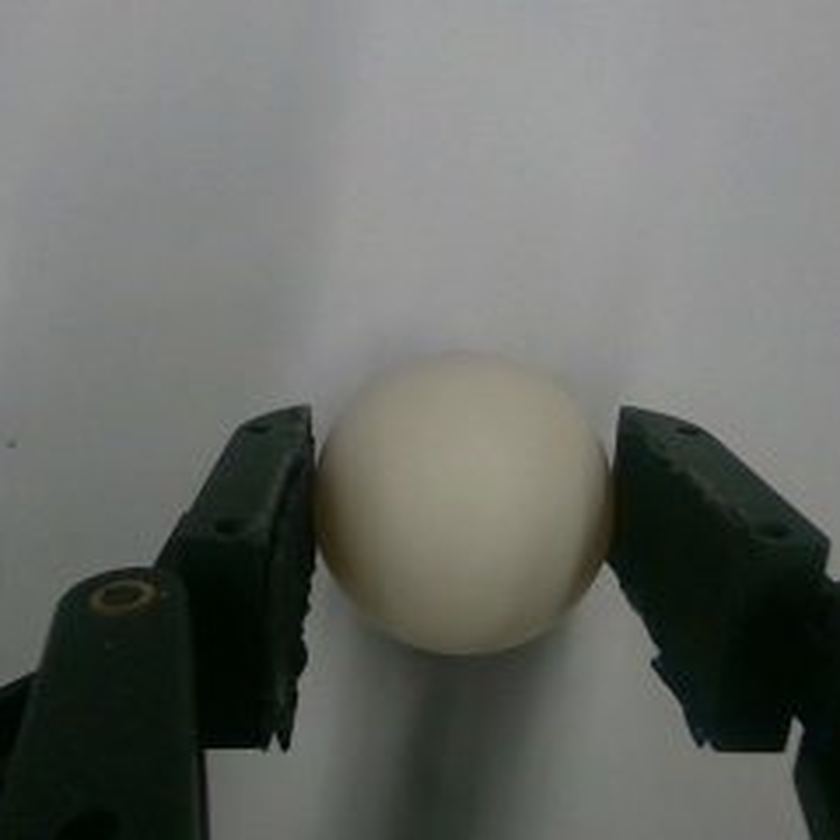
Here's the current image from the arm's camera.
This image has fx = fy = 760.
How wide does the hand have to open to take the white ball? A rough figure will do. Reply in plain English. Answer: The span of the white ball from edge to edge is 3 cm.
Tell me how far into the scene the white ball sits, measured from the camera. A rough figure will do. Reply in plain English. Answer: From the viewpoint of this photo, the white ball is 8 cm away.
